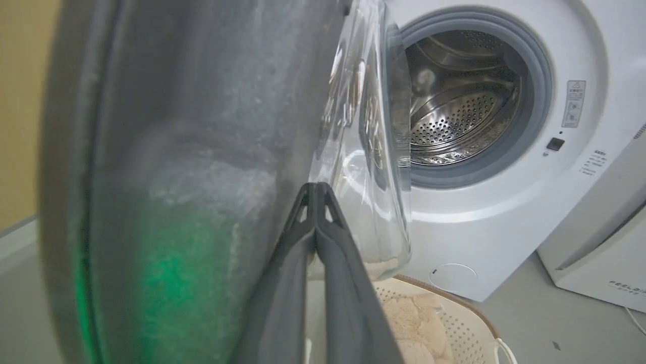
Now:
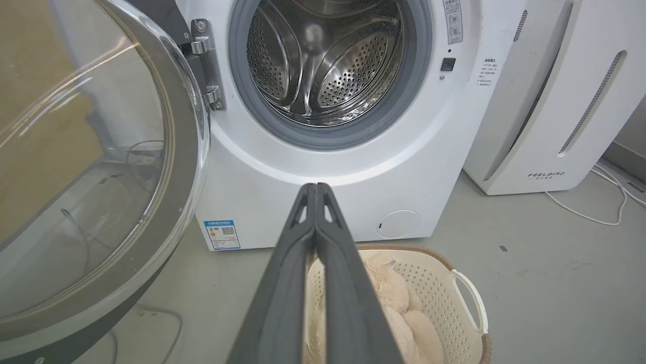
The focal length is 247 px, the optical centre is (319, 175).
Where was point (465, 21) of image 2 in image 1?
[584, 111]
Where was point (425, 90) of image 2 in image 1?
[524, 161]
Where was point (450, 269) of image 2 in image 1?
[495, 336]
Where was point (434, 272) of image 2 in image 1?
[477, 334]
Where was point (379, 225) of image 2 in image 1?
[434, 271]
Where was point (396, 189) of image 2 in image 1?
[463, 243]
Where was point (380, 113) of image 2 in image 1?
[472, 167]
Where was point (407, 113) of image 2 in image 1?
[499, 175]
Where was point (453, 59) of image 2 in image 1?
[562, 141]
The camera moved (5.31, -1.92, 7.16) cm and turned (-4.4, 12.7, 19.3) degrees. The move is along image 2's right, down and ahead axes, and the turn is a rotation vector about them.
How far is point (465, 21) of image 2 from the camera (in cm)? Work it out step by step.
In image 1: (584, 111)
Lens distortion: too large to triangulate
Estimated depth ≈ 38.6 cm
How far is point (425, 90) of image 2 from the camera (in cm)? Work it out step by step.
In image 1: (524, 161)
Lens distortion: too large to triangulate
Estimated depth ≈ 45.7 cm
